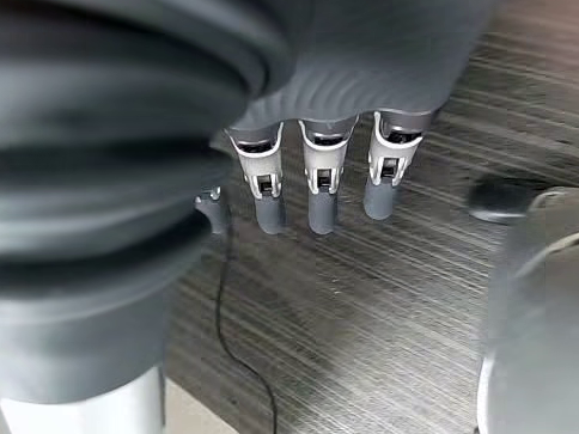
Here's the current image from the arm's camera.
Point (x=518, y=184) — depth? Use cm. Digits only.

58.3

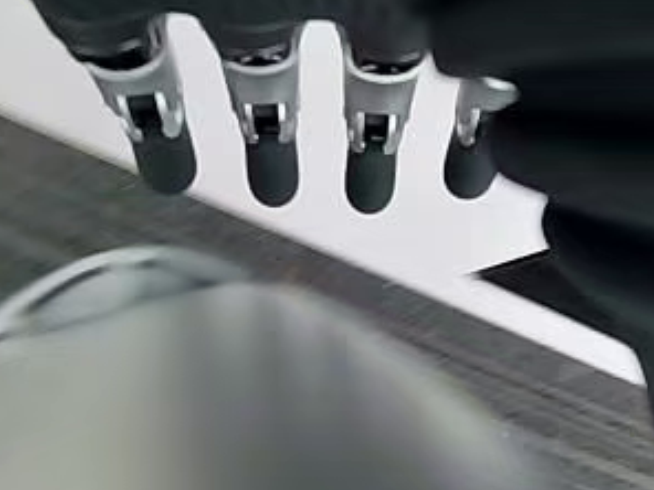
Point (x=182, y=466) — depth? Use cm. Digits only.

17.3

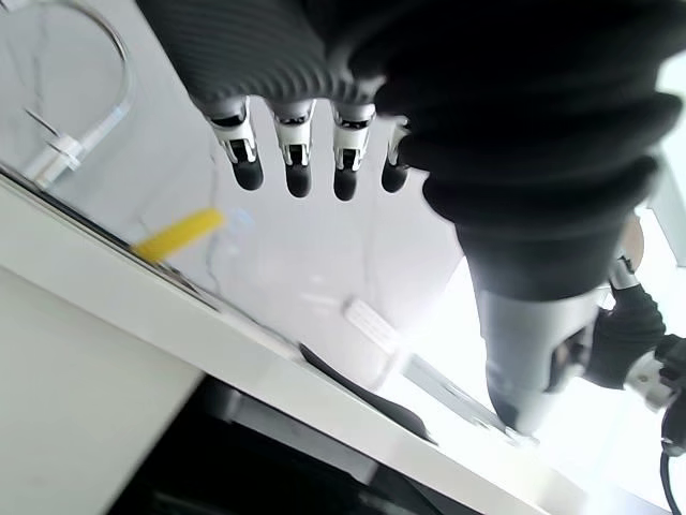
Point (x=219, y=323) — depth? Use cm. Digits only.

27.1

